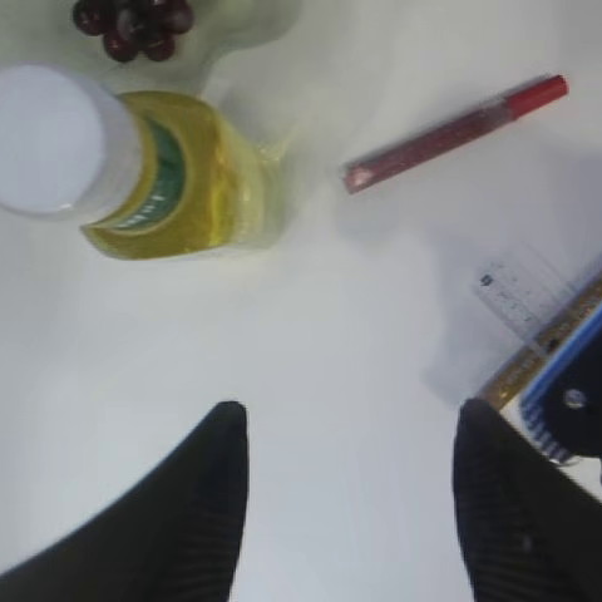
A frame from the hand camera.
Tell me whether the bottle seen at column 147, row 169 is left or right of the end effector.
Left.
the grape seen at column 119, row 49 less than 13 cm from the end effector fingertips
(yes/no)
No.
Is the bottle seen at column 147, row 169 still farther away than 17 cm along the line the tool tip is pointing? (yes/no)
No.
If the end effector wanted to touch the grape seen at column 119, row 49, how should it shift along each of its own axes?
12.0 cm to the left / 6.9 cm up / 24.8 cm forward.
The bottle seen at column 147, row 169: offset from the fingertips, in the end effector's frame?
5.7 cm to the left / 3.9 cm up / 7.3 cm forward.
